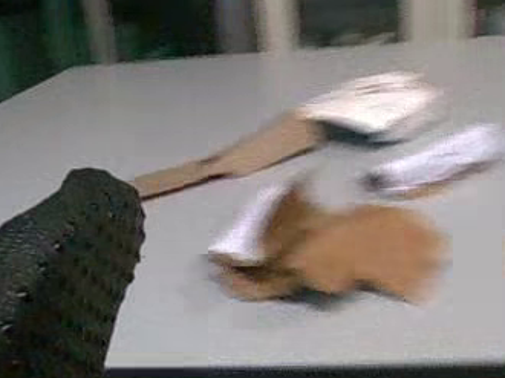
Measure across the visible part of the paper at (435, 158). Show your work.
Actual size ~ 2.4 cm
Endpoints: (430, 146), (444, 180)
Apparent size = sqrt((444 - 430)**2 + (180 - 146)**2) = 37 px
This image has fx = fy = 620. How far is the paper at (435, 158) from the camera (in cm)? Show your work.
Distance = focal length * actual size / apparent size = 620 * 2.4 / 37 = 40.2 cm
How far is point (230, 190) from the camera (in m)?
0.44
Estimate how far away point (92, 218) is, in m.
0.08
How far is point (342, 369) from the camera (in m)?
0.25
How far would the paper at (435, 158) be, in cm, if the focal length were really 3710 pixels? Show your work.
Distance = focal length * actual size / apparent size = 3710 * 2.4 / 37 = 240.6 cm
